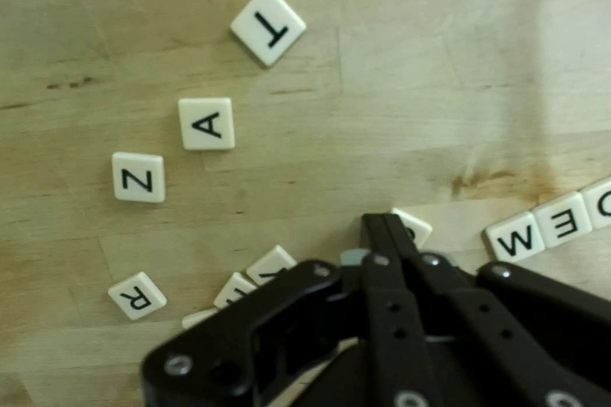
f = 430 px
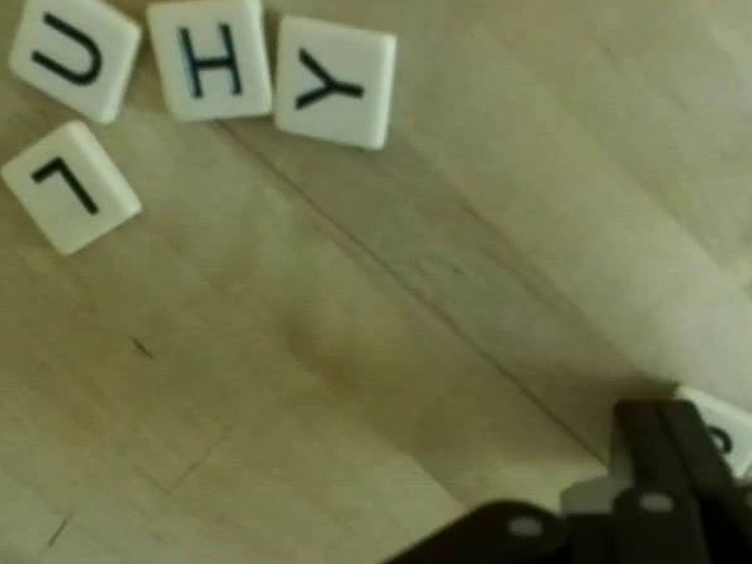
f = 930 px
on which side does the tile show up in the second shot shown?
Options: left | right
left

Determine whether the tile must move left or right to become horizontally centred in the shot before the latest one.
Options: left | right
right

